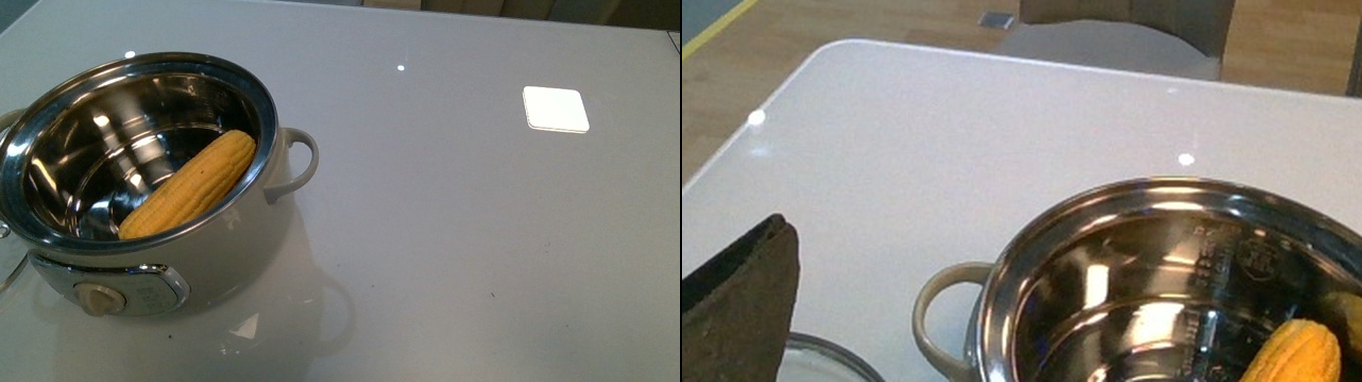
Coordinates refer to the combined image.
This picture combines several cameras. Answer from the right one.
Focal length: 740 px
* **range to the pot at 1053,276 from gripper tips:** 0.327 m
